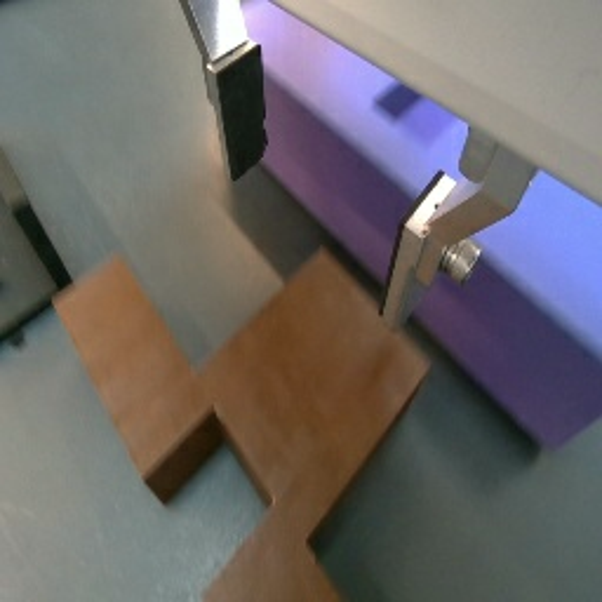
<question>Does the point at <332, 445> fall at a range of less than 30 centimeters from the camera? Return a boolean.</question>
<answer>true</answer>
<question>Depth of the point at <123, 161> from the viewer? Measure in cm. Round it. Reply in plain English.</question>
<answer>From the lens, the point at <123, 161> is about 23 centimeters away.</answer>
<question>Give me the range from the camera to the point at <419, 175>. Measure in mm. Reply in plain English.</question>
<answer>Seen from the camera, the point at <419, 175> lies at a depth of 156 millimeters.</answer>
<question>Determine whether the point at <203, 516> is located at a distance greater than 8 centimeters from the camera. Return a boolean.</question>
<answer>true</answer>
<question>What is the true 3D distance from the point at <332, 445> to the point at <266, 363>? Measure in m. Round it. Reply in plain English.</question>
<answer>Going straight from the point at <332, 445> to the point at <266, 363> covers 0.03 meters.</answer>
